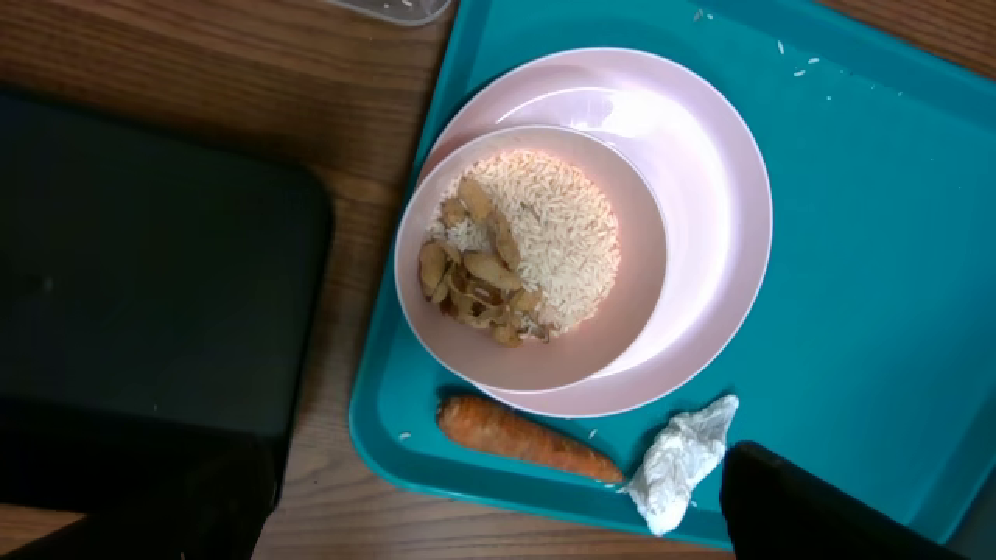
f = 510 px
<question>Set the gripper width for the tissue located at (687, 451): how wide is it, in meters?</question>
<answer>0.038 meters.</answer>
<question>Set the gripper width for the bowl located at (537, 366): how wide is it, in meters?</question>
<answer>0.121 meters.</answer>
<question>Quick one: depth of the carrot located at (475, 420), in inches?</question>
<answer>10.4 inches.</answer>
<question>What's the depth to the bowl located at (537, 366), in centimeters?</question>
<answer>24.9 centimeters.</answer>
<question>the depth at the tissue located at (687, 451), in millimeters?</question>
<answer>296 millimeters.</answer>
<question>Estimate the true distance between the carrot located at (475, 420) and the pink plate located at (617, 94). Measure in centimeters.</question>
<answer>17.9 centimeters.</answer>
